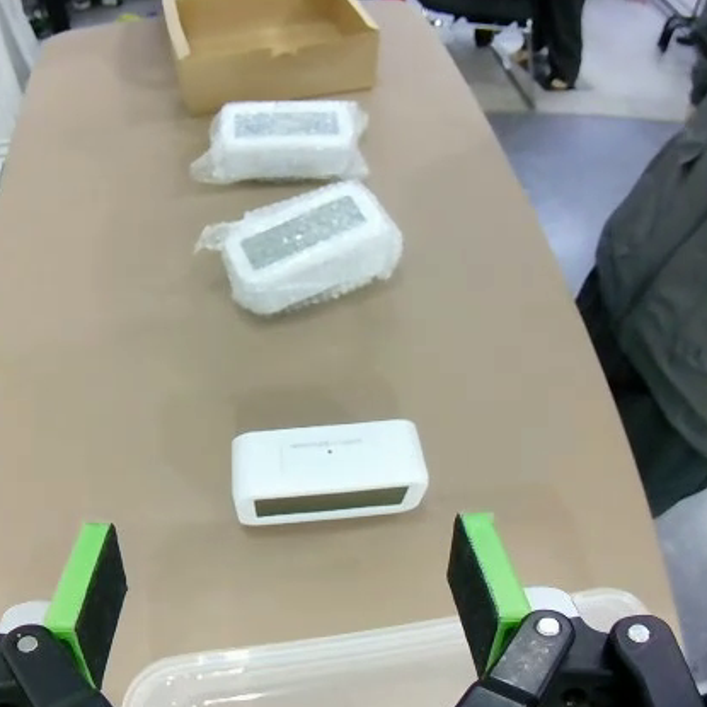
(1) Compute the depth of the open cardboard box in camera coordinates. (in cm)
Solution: ~81.0 centimeters
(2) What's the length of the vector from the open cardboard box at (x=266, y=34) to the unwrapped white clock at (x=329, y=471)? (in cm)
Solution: ~67.4 centimeters
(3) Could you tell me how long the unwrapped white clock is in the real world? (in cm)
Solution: ~13.1 centimeters
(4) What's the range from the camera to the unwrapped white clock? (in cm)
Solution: ~41.1 centimeters
